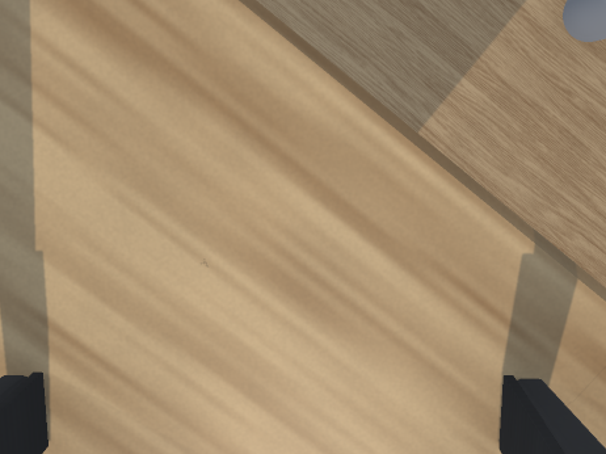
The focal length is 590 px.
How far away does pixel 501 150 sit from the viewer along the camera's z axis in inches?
39.13

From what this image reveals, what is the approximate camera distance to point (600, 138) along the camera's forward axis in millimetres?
982

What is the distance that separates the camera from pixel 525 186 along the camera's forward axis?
3.298ft

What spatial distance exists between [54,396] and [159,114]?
2.21 inches

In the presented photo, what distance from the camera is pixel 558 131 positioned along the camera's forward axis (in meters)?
0.983

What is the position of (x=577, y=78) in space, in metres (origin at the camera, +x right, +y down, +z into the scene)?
(0.462, -0.250, 0.963)

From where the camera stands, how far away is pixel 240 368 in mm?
111

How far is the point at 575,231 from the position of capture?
1018 millimetres

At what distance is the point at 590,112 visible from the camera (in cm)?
97.4

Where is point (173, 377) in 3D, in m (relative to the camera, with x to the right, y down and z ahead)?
(-0.024, 0.028, 0.112)

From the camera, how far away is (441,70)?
3.185 ft

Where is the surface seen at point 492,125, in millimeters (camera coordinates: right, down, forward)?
(322, -173, 986)

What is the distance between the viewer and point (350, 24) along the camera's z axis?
0.962 metres
